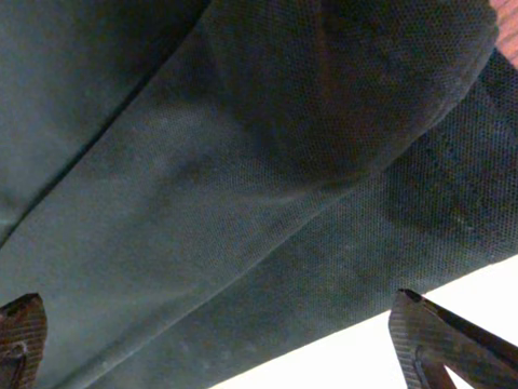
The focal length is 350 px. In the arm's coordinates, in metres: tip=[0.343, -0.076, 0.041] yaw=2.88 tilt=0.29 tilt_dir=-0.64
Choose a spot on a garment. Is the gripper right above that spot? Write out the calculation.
Garment: pixel (147, 162)
Where the gripper would land: (250, 237)
Error right in the picture ≈ -0.045 m
Error up in the picture ≈ 0.028 m
Picture right, in the arm's axes = (cos(yaw), sin(yaw)) = (cos(2.88), sin(2.88)) = (-0.966, 0.259)
Picture up, in the arm's axes = (-sin(yaw), cos(yaw)) = (-0.259, -0.966)
Move = error right * picture right + error up * picture up = -0.045 * (-0.966, 0.259) + 0.028 * (-0.259, -0.966) = (0.036, -0.039) m
Target = tip + move = (0.343, -0.076) + (0.036, -0.039) = (0.379, -0.115) m
Length of the move = sqrt(0.036^2 + (-0.039)^2) = 0.053 m
Lined up (within 0.02 m)? 0.053 >= 0.02, so no
